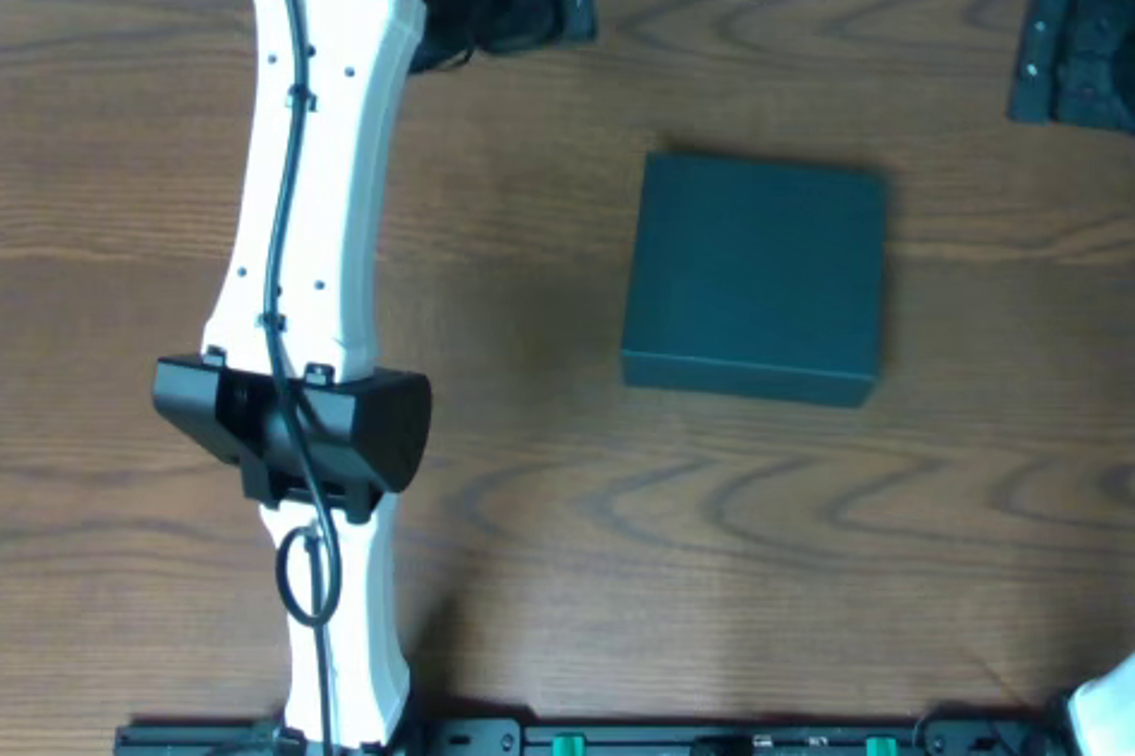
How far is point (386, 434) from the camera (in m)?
0.527
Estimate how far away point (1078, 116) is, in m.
0.535
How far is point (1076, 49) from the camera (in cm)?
52.9
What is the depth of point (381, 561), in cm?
63.3
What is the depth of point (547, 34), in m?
0.637
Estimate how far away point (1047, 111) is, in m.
0.561
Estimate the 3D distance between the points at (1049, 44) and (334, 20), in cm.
34.2
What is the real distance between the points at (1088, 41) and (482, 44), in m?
0.337
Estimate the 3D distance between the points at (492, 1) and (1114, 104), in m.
0.338
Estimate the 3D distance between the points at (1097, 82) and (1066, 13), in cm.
4.1
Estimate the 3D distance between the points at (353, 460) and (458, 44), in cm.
27.6
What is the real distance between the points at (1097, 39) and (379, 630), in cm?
51.3
